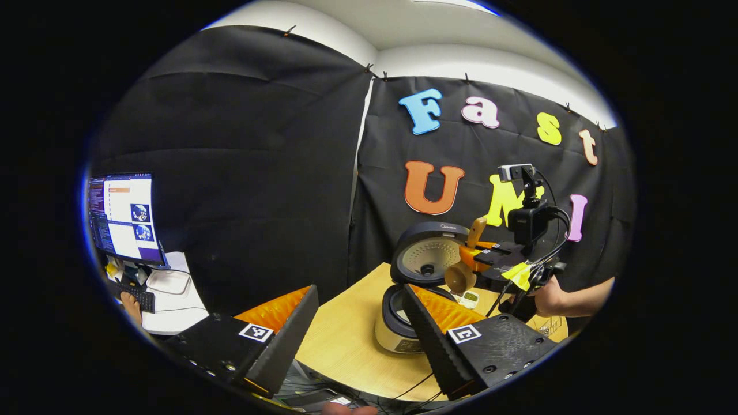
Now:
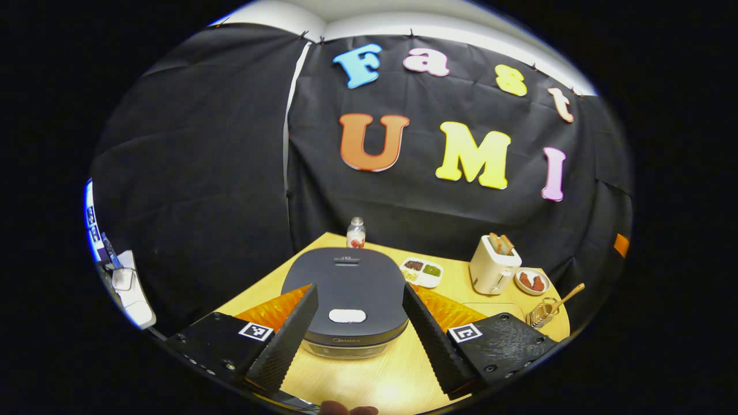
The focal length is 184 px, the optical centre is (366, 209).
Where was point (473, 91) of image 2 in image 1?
[517, 144]
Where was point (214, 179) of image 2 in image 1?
[289, 204]
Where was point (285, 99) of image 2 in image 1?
[356, 136]
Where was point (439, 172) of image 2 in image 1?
[484, 219]
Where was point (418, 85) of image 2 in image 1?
[473, 137]
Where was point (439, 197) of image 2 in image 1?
[482, 240]
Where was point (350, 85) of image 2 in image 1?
[415, 131]
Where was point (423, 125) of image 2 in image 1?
[475, 177]
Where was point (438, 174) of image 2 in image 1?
[484, 220]
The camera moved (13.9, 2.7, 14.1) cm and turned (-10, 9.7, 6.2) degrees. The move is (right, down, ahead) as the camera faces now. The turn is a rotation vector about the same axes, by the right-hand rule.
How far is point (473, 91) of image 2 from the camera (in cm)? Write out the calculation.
Same point in image 1: (517, 144)
Lens distortion: too large to triangulate
Estimated depth ≈ 56.5 cm
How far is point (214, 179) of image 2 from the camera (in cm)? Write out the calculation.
Same point in image 1: (289, 204)
Lens distortion: too large to triangulate
Estimated depth ≈ 54.5 cm
